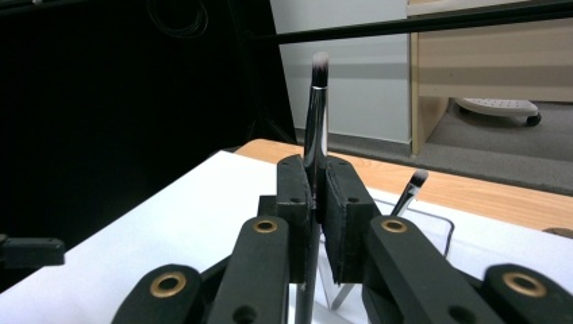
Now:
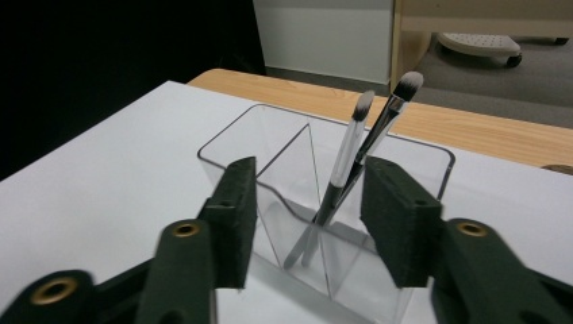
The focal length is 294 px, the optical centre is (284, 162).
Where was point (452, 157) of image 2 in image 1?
[452, 225]
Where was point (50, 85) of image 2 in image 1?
[110, 148]
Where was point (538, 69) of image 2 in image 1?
[560, 128]
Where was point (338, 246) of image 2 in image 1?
hidden
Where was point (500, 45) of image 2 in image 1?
[517, 106]
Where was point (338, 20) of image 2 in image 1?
[360, 88]
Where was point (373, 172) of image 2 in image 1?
on the gripper
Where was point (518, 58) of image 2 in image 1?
[537, 118]
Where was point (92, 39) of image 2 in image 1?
[147, 109]
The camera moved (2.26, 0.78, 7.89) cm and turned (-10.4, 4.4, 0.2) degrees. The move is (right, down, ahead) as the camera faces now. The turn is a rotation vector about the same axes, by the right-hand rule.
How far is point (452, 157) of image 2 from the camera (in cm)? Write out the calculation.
In image 1: (452, 225)
Lens distortion: small
Corrected for the turn = (452, 225) rotated by (10.4, -4.4, -0.2) degrees = (420, 169)
Disparity in x = 420 - 452 = -32 px
Pixels from centre = 420 - 284 = 136 px
Depth = (focal length · move right - pixels from centre · move ahead) / disparity = (294 · 2.26 - 136 · 7.89) / (-32) = (664.44 - 1073.04) / (-32) = -408.6 / (-32) = 12.8 cm
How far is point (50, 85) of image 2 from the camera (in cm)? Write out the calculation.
In image 1: (110, 148)
Lens distortion: small
Corrected for the turn = (110, 148) rotated by (10.4, -4.4, -0.2) degrees = (73, 92)
Disparity in x = 73 - 50 = 23 px
Pixels from centre = 73 - 284 = -211 px
Depth = (focal length · move right - pixels from centre · move ahead) / disparity = (294 · 2.26 - (-211) · 7.89) / 23 = (664.44 - (-1664.79)) / 23 = 2329.23 / 23 = 101.3 cm
